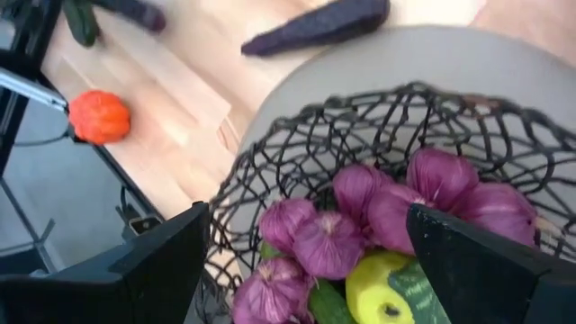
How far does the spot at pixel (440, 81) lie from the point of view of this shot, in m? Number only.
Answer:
0.265
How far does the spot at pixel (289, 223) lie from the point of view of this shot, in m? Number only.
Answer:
0.227
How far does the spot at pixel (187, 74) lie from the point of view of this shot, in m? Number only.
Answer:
0.393
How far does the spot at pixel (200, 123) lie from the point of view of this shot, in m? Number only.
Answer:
0.386
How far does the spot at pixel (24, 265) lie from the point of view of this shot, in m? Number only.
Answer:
1.904
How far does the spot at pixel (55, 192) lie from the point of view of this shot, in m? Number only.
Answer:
1.984
